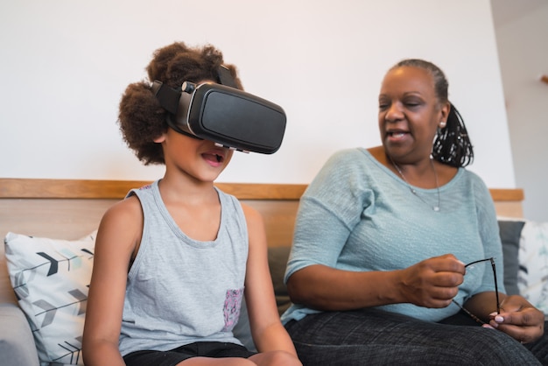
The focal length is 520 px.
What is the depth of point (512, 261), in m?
1.786
